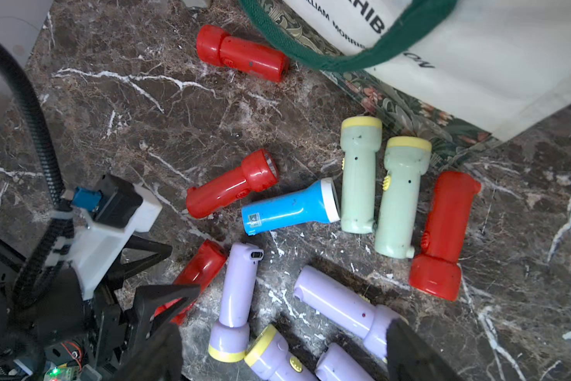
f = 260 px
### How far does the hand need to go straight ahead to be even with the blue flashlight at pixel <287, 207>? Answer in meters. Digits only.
0.197

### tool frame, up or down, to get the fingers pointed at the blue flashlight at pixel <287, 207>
down

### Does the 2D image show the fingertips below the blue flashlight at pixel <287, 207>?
yes

